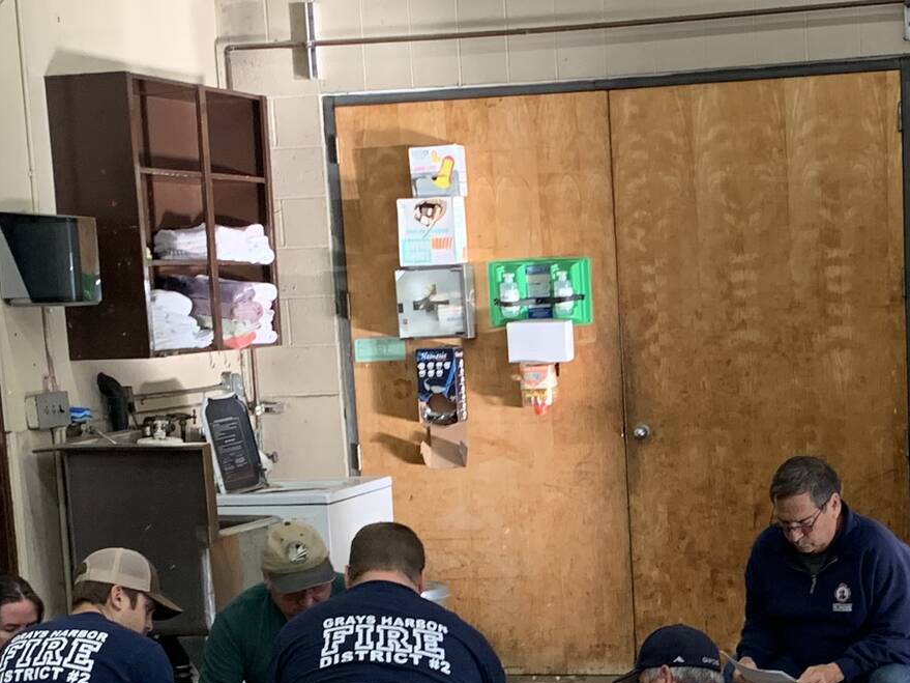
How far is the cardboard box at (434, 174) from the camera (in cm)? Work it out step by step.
Edge pixels: (408, 171), (467, 171)
Actual span ≈ 23.7 cm
Span in pixels = 467 − 408 = 59 px
Focal length ≈ 1920 px
Distance = focal length × actual span / span in pixels = 1920 × 23.7 / 59 = 771.3 cm
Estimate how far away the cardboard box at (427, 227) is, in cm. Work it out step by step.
Edge pixels: (397, 232), (467, 232)
Actual span ≈ 28.2 cm
Span in pixels = 467 − 397 = 70 px
Distance = focal length × actual span / span in pixels = 1920 × 28.2 / 70 = 773.5 cm
